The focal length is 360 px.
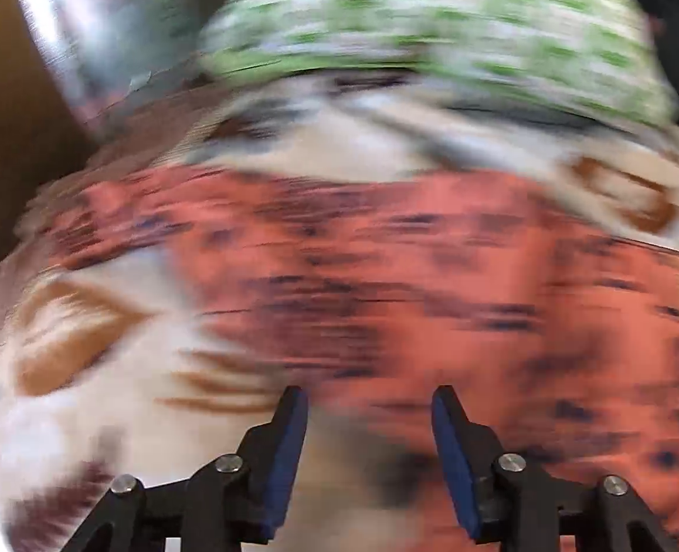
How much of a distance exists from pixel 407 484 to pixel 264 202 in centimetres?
19.2

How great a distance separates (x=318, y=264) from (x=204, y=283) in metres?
0.072

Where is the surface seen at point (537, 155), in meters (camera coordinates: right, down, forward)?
(0.154, -0.098, 0.243)

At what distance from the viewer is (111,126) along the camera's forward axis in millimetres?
646

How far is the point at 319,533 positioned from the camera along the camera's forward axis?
0.126m

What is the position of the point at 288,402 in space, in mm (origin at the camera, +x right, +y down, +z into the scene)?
(-16, 38, 105)

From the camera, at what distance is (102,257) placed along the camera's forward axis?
0.255 metres

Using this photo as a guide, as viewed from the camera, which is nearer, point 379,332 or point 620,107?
point 379,332

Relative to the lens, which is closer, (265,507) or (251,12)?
(265,507)

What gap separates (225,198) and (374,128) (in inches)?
5.76

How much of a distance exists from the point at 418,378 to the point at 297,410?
6.9 centimetres

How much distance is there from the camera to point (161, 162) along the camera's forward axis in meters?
0.333

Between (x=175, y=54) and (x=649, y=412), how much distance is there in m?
0.995

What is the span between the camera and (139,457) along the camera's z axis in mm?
156

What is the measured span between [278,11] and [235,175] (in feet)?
0.653

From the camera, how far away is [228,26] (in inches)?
12.90

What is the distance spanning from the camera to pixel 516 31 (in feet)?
0.763

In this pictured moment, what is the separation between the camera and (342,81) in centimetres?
34.9

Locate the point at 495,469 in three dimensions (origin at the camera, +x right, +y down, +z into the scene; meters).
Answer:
(0.035, 0.044, 0.068)

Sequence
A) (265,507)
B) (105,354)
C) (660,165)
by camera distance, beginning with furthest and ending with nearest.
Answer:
1. (660,165)
2. (105,354)
3. (265,507)

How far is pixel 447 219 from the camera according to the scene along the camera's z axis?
20.5cm

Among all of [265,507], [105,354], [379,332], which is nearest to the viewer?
[265,507]

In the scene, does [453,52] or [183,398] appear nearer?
[183,398]
